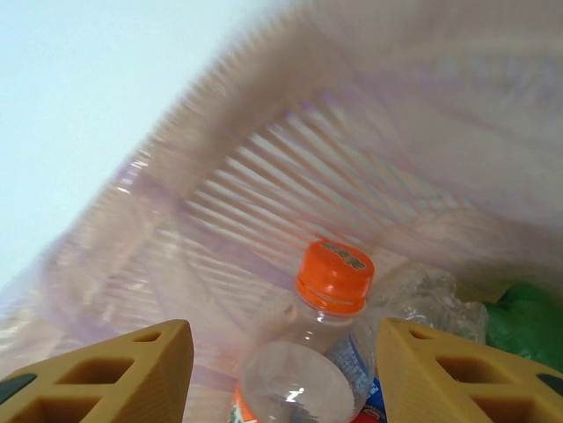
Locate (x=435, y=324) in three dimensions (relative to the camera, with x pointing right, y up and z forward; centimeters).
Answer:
(7.2, -5.3, 16.2)

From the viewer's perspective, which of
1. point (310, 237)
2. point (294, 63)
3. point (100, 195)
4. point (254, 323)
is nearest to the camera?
point (294, 63)

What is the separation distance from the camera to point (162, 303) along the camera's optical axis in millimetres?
134

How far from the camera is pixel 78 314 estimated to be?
0.12 m

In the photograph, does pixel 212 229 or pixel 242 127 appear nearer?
pixel 242 127

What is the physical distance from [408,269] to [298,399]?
85mm

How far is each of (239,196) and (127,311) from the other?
69mm

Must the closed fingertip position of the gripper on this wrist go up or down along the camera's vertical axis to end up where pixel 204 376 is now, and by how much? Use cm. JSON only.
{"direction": "down", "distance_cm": 5.0}

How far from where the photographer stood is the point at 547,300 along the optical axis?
19.2 cm

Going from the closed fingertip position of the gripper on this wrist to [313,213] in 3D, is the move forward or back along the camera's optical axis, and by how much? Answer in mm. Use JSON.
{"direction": "forward", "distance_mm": 22}

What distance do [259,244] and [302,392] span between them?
7.5cm

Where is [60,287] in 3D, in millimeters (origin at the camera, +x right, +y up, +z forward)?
(-75, -26, 116)

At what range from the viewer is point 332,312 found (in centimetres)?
13.4

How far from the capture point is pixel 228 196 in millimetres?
104

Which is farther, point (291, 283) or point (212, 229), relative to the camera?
point (291, 283)

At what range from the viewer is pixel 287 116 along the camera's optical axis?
0.09m

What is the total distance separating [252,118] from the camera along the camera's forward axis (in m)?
0.09

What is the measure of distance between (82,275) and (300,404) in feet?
0.33

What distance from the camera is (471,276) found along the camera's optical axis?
18.7cm

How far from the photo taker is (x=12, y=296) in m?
0.12

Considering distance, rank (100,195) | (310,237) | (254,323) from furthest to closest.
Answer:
(254,323)
(310,237)
(100,195)

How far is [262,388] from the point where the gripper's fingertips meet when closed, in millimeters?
71

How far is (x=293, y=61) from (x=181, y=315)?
0.11 metres

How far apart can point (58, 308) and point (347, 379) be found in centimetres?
12.6

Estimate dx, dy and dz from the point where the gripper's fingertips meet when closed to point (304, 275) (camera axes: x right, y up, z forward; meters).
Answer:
(0.008, 0.009, 0.041)

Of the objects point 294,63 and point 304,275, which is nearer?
point 294,63

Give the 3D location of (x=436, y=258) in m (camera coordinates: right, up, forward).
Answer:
(0.077, -0.024, 0.173)
